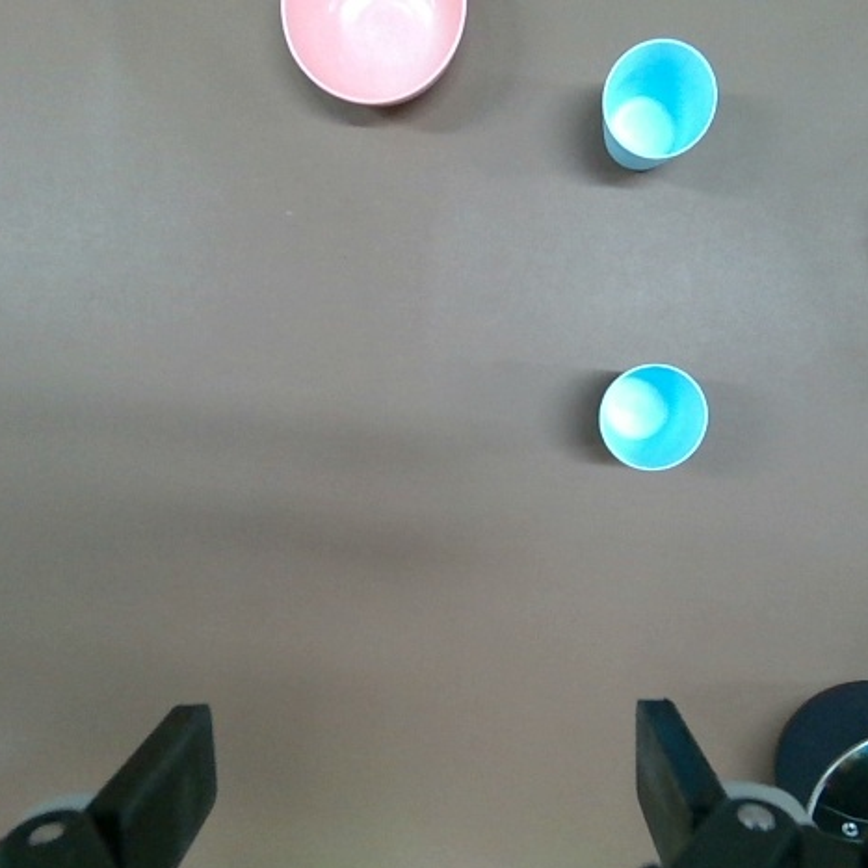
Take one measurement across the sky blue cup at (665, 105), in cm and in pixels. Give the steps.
Real size ≈ 8.3 cm
Opposite edges: (603, 105), (716, 105)
Size in the image = 716 − 603 = 113 px
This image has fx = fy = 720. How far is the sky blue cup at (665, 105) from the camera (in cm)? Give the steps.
Distance = focal length × real size / size in the image = 720 × 8.3 / 113 = 52.9 cm
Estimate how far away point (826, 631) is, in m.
0.61
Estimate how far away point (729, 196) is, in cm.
56.4
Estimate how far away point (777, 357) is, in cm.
58.0
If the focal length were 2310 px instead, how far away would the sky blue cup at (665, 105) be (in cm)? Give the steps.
Distance = focal length × real size / size in the image = 2310 × 8.3 / 113 = 169.7 cm
